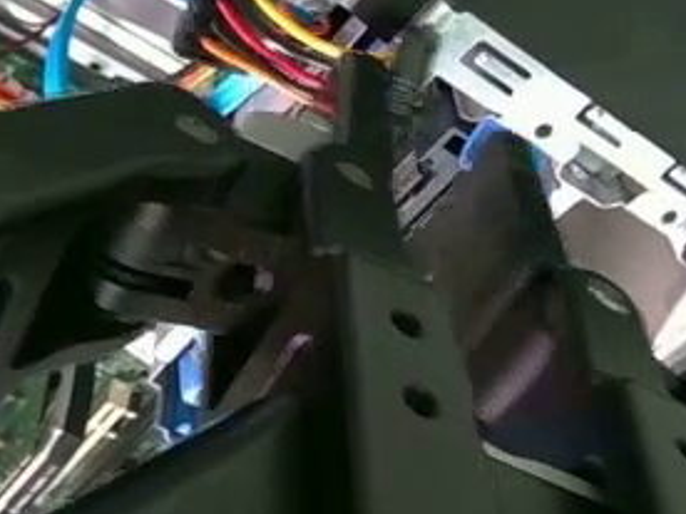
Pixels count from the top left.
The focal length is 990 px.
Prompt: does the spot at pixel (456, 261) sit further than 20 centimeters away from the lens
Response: no

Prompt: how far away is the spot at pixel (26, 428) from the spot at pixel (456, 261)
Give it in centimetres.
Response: Estimated: 27.3 centimeters.

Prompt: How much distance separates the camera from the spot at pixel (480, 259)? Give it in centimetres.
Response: Looks like 14.4 centimeters.

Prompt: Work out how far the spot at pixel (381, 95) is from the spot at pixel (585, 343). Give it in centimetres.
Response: The distance is about 5.1 centimeters.

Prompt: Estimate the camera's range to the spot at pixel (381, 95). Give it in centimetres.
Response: 14.4 centimeters.

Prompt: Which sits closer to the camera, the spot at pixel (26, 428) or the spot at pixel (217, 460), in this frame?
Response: Closer: the spot at pixel (217, 460)

